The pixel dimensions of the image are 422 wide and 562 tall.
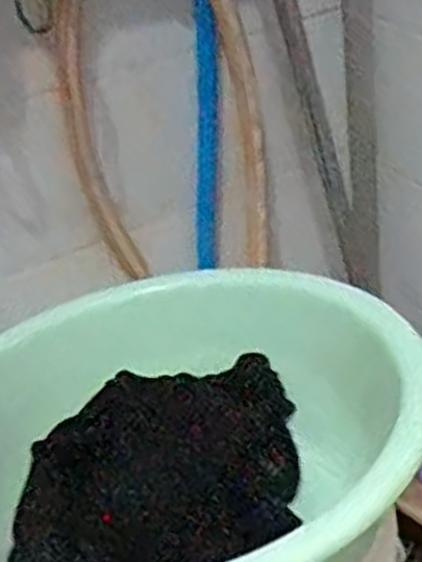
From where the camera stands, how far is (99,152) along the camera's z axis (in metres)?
0.712

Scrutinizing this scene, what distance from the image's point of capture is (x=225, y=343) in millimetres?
711

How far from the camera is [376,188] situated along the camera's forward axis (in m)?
0.792

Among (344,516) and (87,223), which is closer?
(344,516)

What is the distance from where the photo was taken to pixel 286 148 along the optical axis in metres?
0.756

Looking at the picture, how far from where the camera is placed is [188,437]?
0.627m

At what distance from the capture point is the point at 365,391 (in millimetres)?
693

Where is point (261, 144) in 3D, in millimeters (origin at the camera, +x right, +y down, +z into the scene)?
(46, -125, 743)

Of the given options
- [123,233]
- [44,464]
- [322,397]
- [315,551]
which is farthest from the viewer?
[123,233]

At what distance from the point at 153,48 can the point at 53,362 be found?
272 mm

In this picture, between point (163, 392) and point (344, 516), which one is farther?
point (163, 392)

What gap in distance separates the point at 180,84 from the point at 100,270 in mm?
191

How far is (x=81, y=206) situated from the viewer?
29.03 inches

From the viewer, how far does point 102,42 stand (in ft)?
2.125

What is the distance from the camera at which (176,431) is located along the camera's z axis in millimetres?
626

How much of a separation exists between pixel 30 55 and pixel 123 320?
225 mm

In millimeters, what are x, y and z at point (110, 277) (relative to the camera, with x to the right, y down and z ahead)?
(-95, -4, 795)

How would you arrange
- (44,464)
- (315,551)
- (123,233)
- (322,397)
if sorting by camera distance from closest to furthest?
(315,551)
(44,464)
(322,397)
(123,233)

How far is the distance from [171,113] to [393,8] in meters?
0.218

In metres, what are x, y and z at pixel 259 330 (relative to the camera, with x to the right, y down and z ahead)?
(0.043, 0.043, 0.713)

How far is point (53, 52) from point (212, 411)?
0.982ft

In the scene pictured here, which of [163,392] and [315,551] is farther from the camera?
[163,392]

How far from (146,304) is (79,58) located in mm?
208
